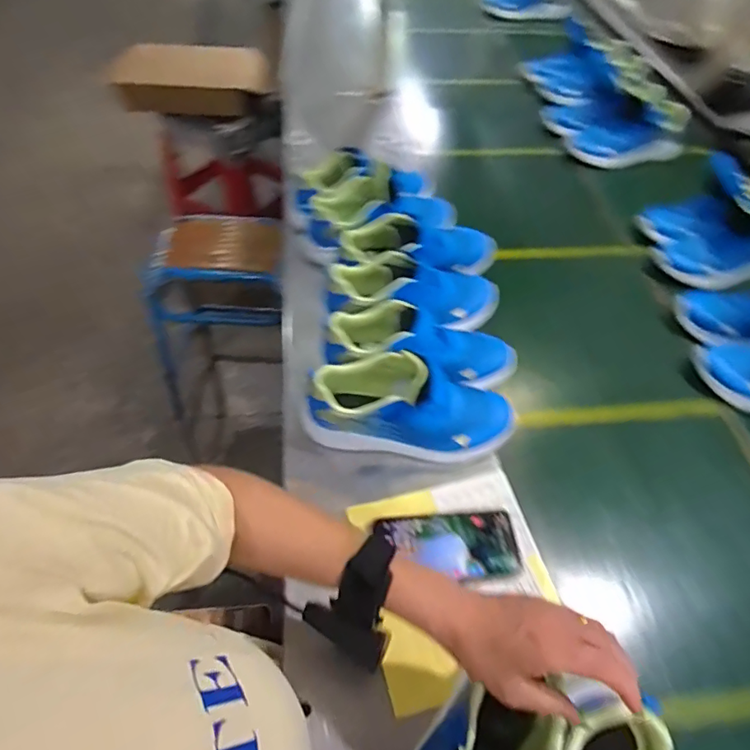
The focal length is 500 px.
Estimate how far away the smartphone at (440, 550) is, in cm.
55.2
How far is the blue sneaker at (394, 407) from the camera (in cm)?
60.2
